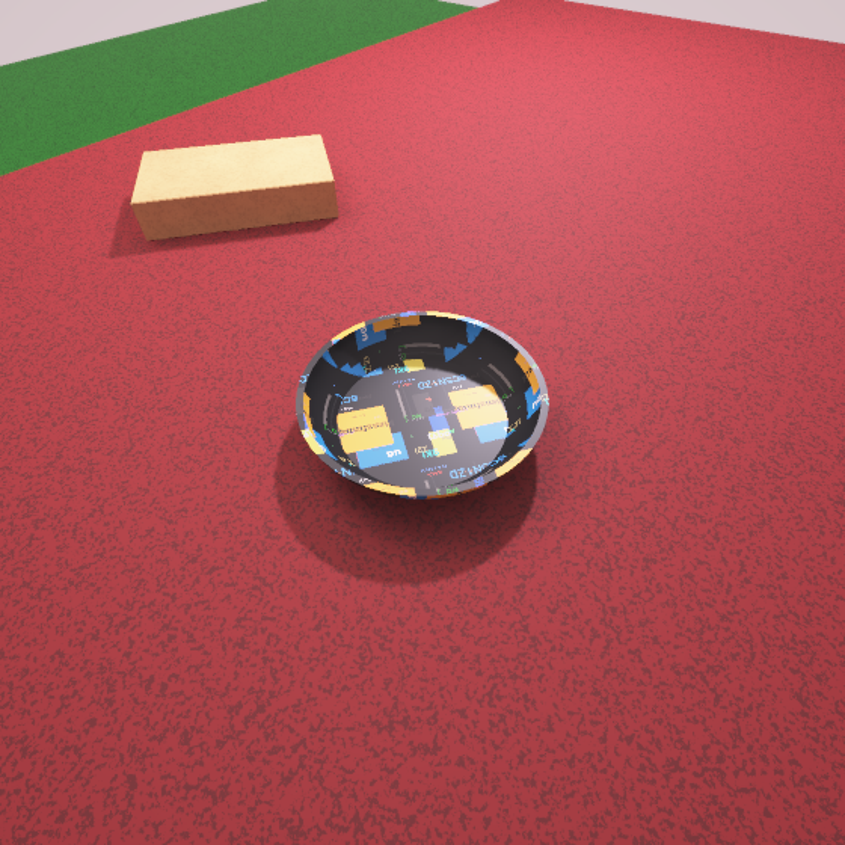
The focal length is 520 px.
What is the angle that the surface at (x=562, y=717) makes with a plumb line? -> About 90°
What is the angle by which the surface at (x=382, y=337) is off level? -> About 58°
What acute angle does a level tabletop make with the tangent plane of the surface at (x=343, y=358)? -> About 58°
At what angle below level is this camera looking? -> About 50°
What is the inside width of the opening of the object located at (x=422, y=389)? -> About 0.122 m
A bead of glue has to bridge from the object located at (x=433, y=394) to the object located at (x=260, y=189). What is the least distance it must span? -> About 0.168 m
